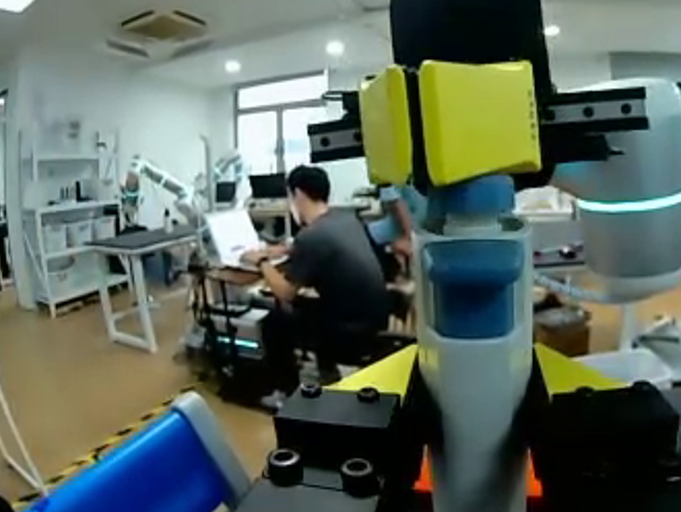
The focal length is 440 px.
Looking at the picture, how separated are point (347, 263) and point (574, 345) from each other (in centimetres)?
132.6

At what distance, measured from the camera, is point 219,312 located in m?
2.63

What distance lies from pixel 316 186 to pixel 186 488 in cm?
165.2

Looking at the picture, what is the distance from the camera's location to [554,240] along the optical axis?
1961 millimetres

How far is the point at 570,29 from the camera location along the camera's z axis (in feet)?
11.75

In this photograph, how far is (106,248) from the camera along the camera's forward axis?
2846 millimetres

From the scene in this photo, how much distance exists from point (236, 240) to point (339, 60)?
146.03 inches

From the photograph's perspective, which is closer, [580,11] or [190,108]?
[580,11]

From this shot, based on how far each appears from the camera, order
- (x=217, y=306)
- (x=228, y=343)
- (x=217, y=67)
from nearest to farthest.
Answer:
(x=228, y=343)
(x=217, y=306)
(x=217, y=67)

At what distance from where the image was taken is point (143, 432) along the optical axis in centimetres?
24.6

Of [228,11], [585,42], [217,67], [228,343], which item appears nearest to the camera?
[228,343]

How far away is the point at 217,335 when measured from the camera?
251.0cm

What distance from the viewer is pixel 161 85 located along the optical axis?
16.929 ft

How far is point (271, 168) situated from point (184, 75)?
1764mm

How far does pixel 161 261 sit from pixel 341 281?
3519 mm

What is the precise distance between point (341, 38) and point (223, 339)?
3233mm

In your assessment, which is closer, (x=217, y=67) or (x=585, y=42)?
(x=585, y=42)

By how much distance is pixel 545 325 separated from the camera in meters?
2.16

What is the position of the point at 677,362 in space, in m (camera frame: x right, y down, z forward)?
(1.648, 0.634, 1.716)

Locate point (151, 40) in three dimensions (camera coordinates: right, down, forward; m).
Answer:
(-2.132, -2.053, 3.900)

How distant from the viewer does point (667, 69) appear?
12.770ft

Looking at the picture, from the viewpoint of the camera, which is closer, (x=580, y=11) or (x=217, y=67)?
(x=580, y=11)

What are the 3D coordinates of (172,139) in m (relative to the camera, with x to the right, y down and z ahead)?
(-2.325, -1.411, 5.436)
